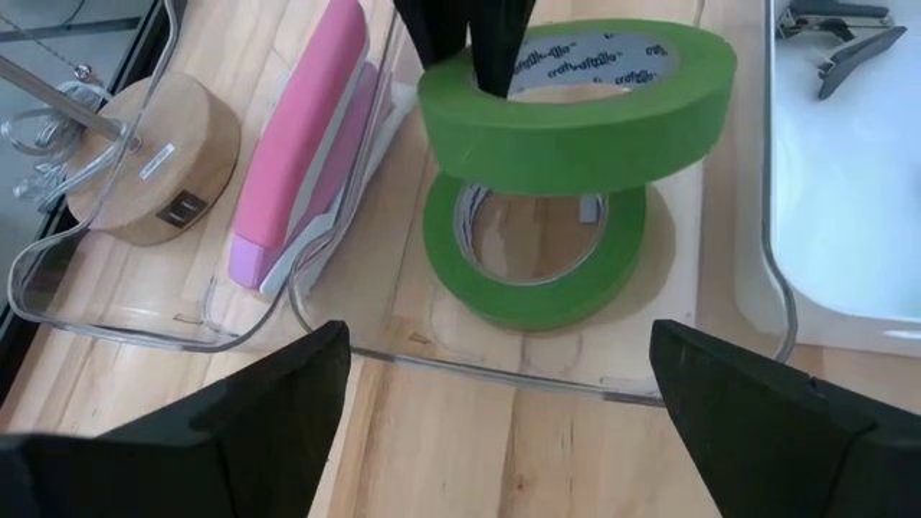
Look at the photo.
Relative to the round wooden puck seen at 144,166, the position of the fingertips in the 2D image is lower.
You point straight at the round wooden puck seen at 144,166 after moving 255 mm left and 5 mm up.
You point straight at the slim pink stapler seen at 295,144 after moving 104 mm left and 30 mm up.
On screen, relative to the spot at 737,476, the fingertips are higher.
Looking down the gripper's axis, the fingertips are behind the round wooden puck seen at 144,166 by 259 mm.
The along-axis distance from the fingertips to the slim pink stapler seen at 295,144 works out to 167 mm.
